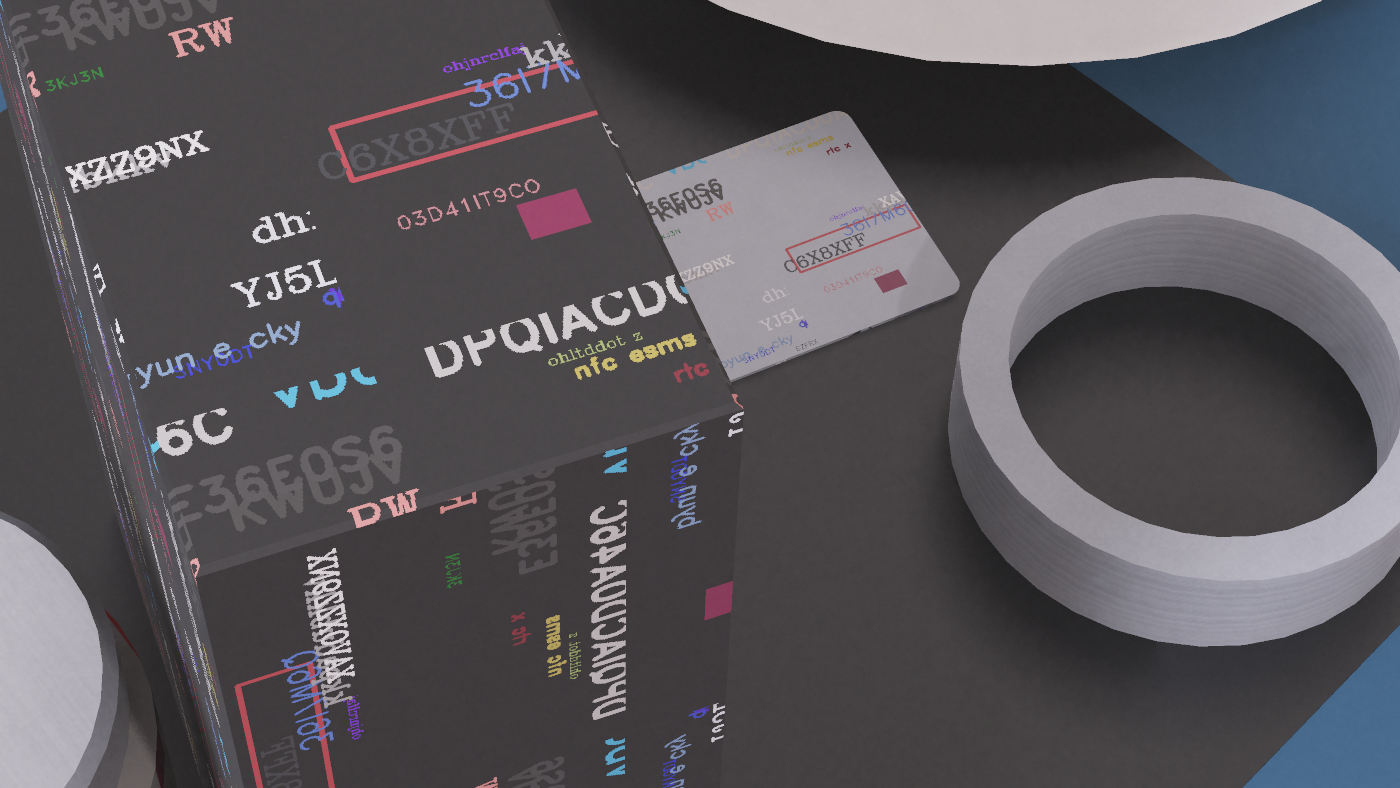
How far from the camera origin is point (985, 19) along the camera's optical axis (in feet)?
2.03

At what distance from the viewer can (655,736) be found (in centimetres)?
38.1

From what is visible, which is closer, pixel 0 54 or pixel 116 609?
pixel 0 54

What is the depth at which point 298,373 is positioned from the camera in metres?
0.33

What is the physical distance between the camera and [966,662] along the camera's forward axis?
21.50 inches

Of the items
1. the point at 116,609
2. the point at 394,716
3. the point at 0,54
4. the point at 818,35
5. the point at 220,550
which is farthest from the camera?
the point at 818,35

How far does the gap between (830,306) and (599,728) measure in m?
0.23

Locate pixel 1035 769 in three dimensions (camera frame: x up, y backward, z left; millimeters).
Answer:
(-69, -534, -62)

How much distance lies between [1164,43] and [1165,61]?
26 millimetres

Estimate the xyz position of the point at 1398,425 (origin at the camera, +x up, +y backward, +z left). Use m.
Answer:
(-0.006, -0.554, -0.134)

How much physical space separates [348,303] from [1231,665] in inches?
10.44

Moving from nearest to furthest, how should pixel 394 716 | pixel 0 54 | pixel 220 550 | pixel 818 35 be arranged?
pixel 220 550, pixel 394 716, pixel 0 54, pixel 818 35

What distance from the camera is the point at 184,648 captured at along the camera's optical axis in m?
0.41

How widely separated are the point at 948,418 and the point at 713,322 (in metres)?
0.05

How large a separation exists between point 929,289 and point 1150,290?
4.6cm

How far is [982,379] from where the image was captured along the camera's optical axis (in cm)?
55.4

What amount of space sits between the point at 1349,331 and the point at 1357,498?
50mm

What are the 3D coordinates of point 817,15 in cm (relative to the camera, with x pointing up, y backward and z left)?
(8.0, -61.3, -2.5)

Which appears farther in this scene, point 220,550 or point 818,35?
point 818,35

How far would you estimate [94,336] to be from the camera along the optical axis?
389 millimetres

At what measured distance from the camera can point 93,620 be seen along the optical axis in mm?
412

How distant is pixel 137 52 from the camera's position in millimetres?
352
